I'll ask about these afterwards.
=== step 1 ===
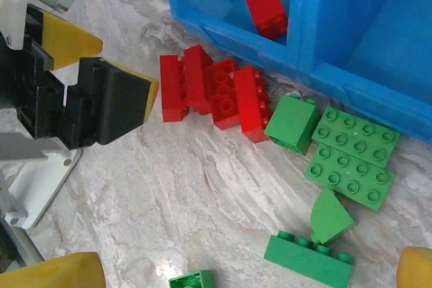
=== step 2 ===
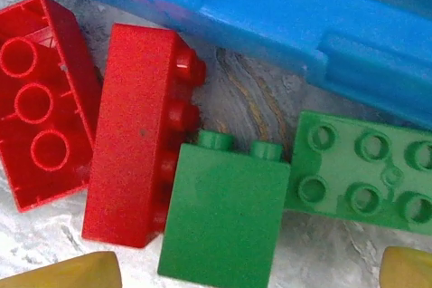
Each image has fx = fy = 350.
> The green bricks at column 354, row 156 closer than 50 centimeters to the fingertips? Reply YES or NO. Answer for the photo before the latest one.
YES
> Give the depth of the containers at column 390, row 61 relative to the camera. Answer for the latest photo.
About 7.3 centimeters
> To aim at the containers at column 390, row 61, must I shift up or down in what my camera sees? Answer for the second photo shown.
Up
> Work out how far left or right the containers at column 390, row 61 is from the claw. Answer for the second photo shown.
Right: 2.9 centimeters
